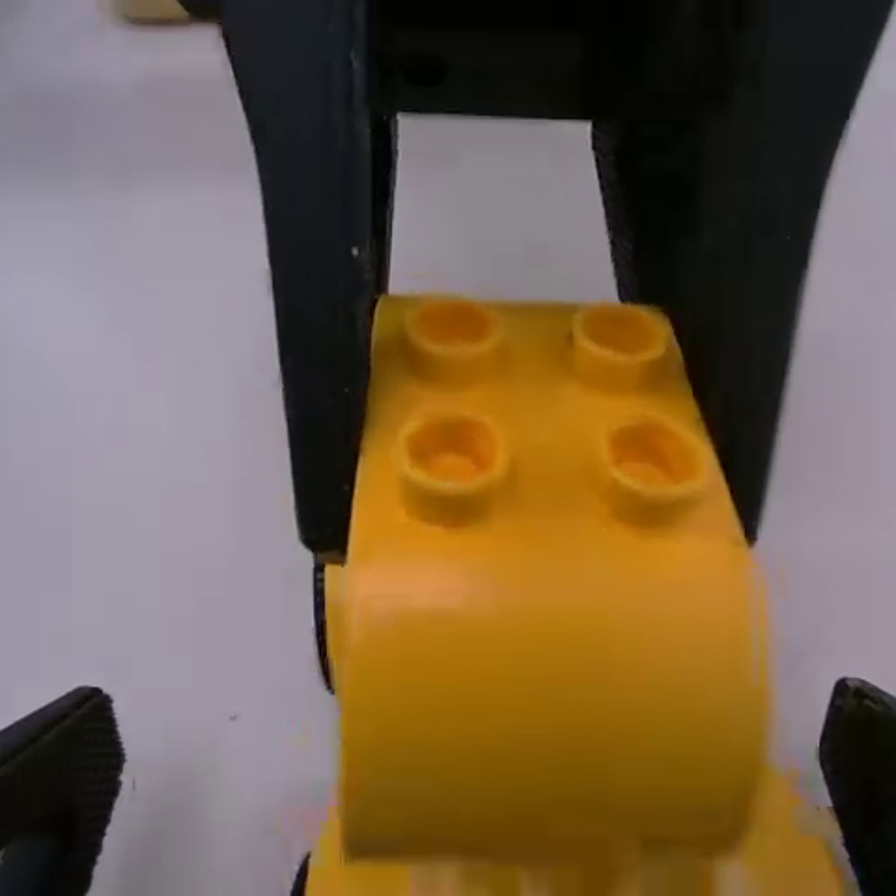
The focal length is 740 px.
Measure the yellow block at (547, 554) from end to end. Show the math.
Real size ~ 5.0 cm
Edges: (547, 305), (547, 859)
Size in pixels = 859 - 305 = 554 px
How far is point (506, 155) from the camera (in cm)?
24.0
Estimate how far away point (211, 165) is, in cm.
24.9
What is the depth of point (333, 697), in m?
0.121
